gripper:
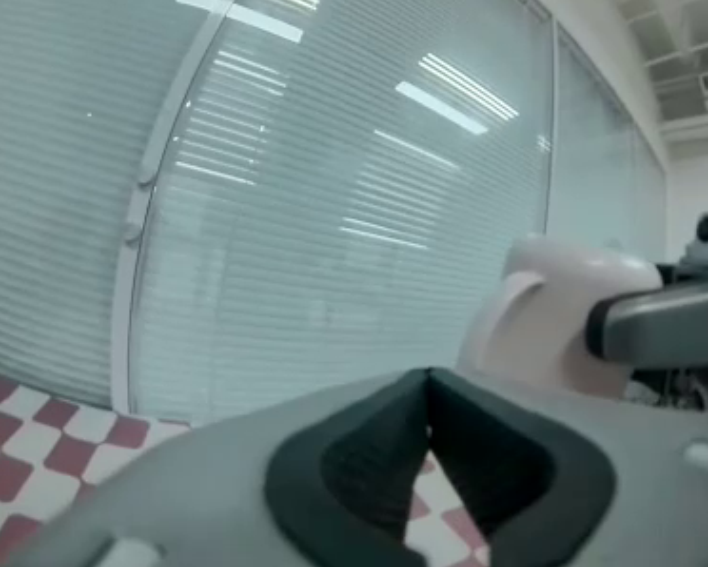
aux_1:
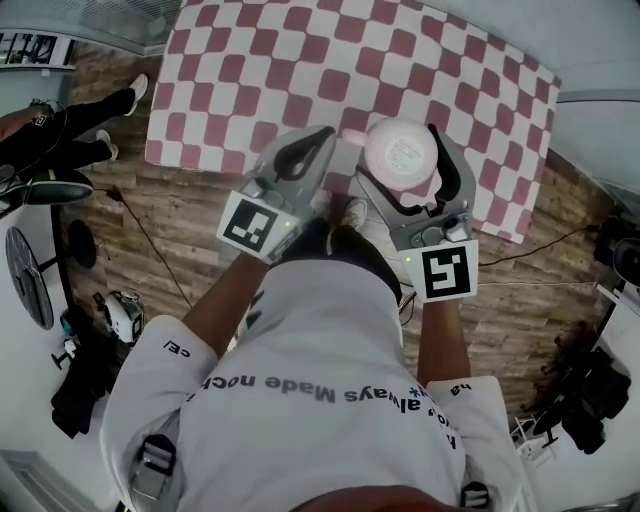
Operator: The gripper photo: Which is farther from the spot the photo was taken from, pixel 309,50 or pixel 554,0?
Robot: pixel 554,0
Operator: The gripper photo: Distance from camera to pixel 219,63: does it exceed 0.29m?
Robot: yes
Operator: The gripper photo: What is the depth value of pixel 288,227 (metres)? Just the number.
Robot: 0.564
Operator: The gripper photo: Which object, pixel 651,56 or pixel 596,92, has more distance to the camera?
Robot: pixel 651,56
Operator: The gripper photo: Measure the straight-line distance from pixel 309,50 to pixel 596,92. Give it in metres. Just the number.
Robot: 1.486
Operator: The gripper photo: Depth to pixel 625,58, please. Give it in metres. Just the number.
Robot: 1.026
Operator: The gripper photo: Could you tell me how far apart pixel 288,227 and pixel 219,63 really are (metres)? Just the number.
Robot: 0.354
